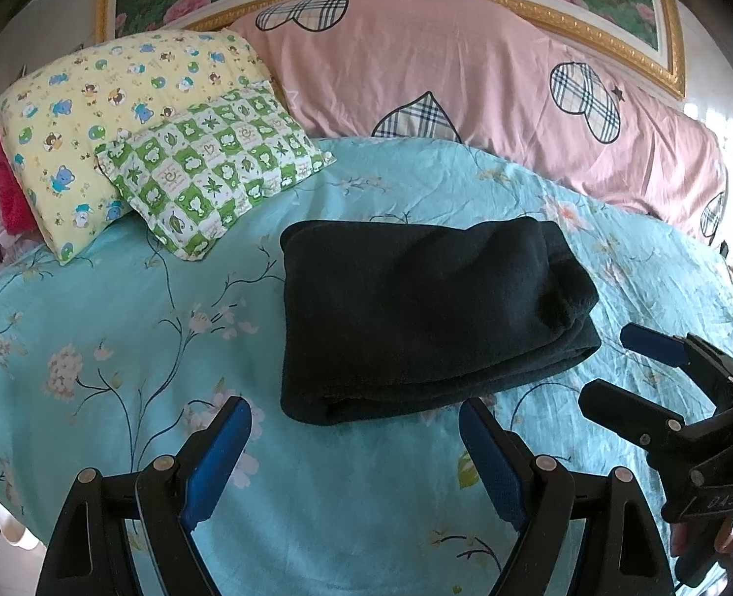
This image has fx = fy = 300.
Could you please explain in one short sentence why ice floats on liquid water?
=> Ice floats because it is less dense than liquid water.
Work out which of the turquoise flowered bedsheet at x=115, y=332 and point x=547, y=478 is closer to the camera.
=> point x=547, y=478
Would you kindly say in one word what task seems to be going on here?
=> Folding
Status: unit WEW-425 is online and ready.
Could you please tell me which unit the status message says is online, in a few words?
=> Unit WEW-425
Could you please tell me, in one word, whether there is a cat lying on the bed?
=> No
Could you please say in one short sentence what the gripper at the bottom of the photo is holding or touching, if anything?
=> The gripper's jaws are open and it isn't holding anything.
